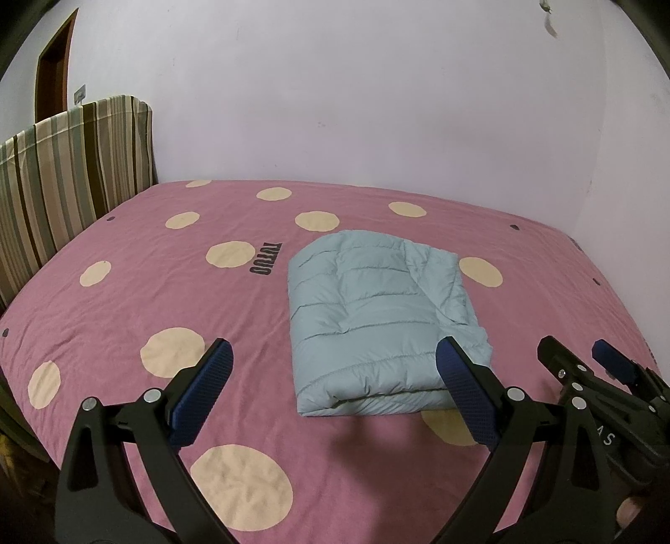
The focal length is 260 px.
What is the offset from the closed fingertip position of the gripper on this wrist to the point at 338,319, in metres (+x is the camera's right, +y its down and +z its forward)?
(0.004, 0.020, 0.163)

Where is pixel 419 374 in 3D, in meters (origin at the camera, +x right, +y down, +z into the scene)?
(0.083, 0.100, 0.229)

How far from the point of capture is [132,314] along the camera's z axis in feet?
1.09

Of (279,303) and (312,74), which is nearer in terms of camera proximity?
(279,303)

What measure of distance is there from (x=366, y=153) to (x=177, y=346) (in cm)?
73.9

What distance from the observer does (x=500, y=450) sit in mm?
46

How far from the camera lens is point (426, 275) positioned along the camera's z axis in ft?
1.19

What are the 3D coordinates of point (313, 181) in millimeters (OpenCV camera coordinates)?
(-73, -307, 848)

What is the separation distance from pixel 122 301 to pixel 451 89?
0.99m

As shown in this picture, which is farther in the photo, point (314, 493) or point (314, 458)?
point (314, 458)

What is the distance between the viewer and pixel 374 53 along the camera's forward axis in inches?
22.16

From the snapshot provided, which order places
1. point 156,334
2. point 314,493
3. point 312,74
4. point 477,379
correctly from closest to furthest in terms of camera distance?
point 477,379
point 314,493
point 156,334
point 312,74

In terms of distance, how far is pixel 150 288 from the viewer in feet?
1.28

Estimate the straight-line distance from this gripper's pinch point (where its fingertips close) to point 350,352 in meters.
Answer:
0.12

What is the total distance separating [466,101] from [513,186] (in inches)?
13.23

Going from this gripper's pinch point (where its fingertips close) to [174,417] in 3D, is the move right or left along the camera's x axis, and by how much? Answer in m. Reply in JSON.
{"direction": "left", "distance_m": 0.050}

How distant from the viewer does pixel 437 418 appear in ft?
0.82

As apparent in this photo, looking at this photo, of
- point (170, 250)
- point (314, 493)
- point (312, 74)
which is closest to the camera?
point (314, 493)

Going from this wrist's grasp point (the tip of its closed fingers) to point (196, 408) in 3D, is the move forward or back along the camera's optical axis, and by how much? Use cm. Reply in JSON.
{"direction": "back", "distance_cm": 5.7}

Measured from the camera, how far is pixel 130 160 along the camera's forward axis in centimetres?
74.1

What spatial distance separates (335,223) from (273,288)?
0.26 metres

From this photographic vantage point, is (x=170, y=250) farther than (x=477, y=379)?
Yes

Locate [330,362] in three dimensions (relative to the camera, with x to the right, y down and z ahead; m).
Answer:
(-0.005, 0.087, 0.240)

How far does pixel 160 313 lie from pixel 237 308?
0.446 feet

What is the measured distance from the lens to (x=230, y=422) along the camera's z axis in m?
0.23

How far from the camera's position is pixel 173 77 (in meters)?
0.65

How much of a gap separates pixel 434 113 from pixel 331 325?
0.72 meters
